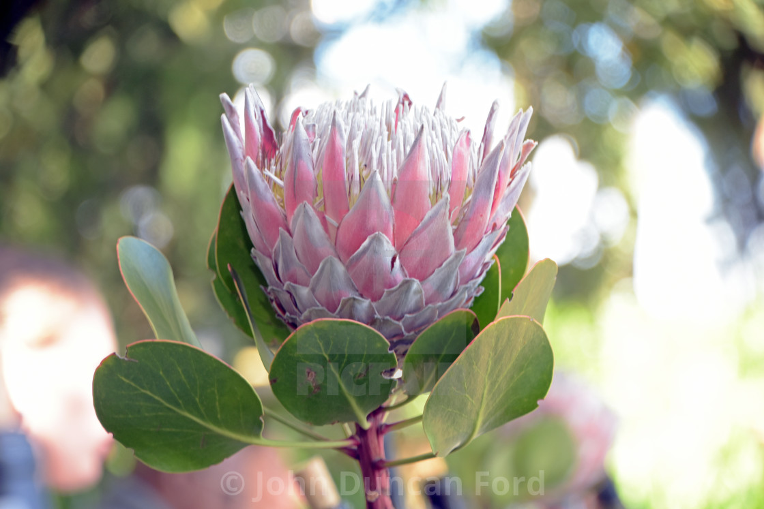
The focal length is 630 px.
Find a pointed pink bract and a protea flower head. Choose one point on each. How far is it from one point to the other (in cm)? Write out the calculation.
Pointed pink bract: pixel (411, 191), depth: about 26.8 cm
Protea flower head: pixel (374, 207), depth: about 26.2 cm
Offset across the image: about 1.7 cm
Depth offset = 26.8 - 26.2 = 0.6 cm
Total distance = sqrt(offset across the image^2 + depth offset^2) = sqrt(1.7^2 + 0.6^2) = 1.8 cm
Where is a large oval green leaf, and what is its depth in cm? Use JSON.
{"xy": [176, 405], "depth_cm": 27.2}
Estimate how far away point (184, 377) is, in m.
0.27
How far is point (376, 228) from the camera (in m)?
0.27
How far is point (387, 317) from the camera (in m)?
0.28
